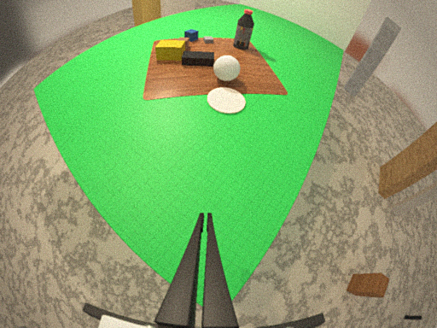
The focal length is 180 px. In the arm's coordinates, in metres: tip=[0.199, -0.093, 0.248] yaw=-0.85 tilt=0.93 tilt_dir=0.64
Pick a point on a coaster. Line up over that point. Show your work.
Coaster: at (225, 100)
Going straight down, the gripper lands at: (201, 232)
Error right in the picture ~ 0.044 m
Error up in the picture ~ 0.303 m
Picture right, in the arm's axes = (cos(yaw), sin(yaw)) = (cos(-0.85), sin(-0.85)) = (0.660, -0.751)
Picture up, in the arm's axes = (-sin(yaw), cos(yaw)) = (0.751, 0.660)
Move = error right * picture right + error up * picture up = 0.044 * (0.660, -0.751) + 0.303 * (0.751, 0.660) = (0.257, 0.167) m
Goal = tip + move = (0.199, -0.093) + (0.257, 0.167) = (0.456, 0.074) m
Length of the move = sqrt(0.257**2 + 0.167**2) = 0.306 m
Already lined up (within 0.02 m)? 0.306 >= 0.02, so no
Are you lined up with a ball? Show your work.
Ball: at (226, 67)
Going straight down, the gripper lands at: (201, 232)
Error right in the picture ~ 0.042 m
Error up in the picture ~ 0.375 m
Picture right, in the arm's axes = (cos(yaw), sin(yaw)) = (cos(-0.85), sin(-0.85)) = (0.660, -0.751)
Picture up, in the arm's axes = (-sin(yaw), cos(yaw)) = (0.751, 0.660)
Move = error right * picture right + error up * picture up = 0.042 * (0.660, -0.751) + 0.375 * (0.751, 0.660) = (0.309, 0.216) m
Goal = tip + move = (0.199, -0.093) + (0.309, 0.216) = (0.508, 0.123) m
Length of the move = sqrt(0.309**2 + 0.216**2) = 0.377 m
Lined up (within 0.02 m)? 0.377 >= 0.02, so no
